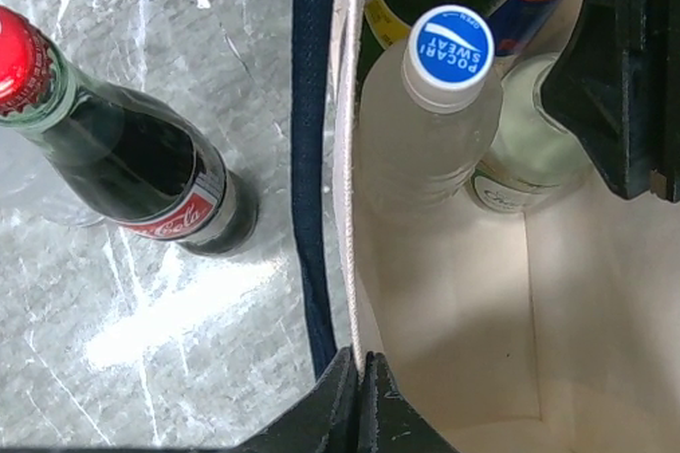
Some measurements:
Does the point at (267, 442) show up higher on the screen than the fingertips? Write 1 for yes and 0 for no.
0
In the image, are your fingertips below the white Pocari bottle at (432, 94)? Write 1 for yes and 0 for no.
1
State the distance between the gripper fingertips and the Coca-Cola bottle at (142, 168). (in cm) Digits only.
12.2
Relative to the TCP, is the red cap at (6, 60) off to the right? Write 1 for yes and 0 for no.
0
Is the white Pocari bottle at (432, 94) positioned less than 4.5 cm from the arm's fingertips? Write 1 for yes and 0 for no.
0
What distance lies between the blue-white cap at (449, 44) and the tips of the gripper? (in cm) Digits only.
11.0
